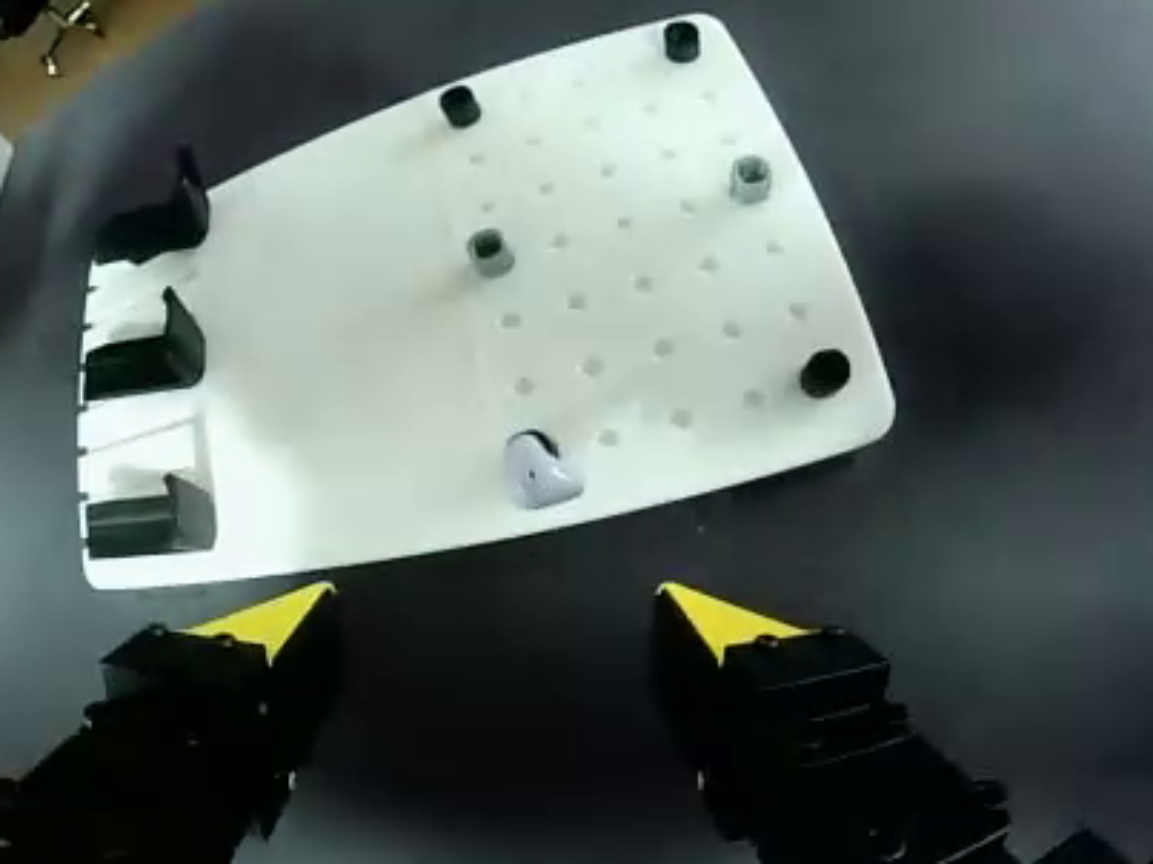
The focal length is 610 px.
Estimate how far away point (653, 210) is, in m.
0.172
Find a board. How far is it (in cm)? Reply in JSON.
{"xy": [610, 287], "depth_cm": 16.9}
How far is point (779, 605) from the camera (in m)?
0.142
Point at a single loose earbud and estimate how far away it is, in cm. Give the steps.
Location: (539, 473)
Edge pixels: (529, 431), (553, 504)
Span in pixels = √((553 - 529)² + (504 - 431)²) = 77 px
Real span ≈ 1.7 cm
Depth = focal length × real span / span in pixels = 610 × 1.7 / 77 = 13.5 cm
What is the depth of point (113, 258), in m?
0.206
